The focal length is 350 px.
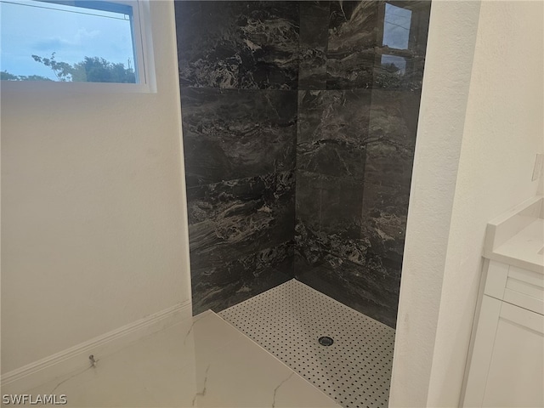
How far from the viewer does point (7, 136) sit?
4.89 feet

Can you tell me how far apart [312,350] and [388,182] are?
3.59 ft

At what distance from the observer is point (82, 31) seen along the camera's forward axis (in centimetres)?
163

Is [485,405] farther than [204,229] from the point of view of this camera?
No

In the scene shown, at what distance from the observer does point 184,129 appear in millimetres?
2010

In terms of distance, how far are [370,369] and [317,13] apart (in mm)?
2207

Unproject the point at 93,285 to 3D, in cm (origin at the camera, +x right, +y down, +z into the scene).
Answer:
(-95, 43, 185)

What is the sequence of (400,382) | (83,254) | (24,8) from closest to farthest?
(400,382) < (24,8) < (83,254)

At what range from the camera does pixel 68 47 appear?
161 cm

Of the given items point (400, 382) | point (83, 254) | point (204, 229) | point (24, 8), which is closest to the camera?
point (400, 382)

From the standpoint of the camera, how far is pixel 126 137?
181 centimetres

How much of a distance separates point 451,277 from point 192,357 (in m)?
1.50

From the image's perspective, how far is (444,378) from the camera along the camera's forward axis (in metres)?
1.18

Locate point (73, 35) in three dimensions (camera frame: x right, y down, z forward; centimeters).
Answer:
(-92, -78, 161)

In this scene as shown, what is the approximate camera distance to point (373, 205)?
220 centimetres

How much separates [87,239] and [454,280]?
5.47ft

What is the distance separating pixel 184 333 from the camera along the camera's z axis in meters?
2.16

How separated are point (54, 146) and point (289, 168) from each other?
1524 millimetres

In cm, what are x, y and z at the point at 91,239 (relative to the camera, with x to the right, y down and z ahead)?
(-93, 18, 180)

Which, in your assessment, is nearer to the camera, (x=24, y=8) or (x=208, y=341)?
(x=24, y=8)

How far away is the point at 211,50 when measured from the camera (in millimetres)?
2014

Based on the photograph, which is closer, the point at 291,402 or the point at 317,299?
the point at 291,402

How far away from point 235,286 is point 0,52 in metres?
1.83
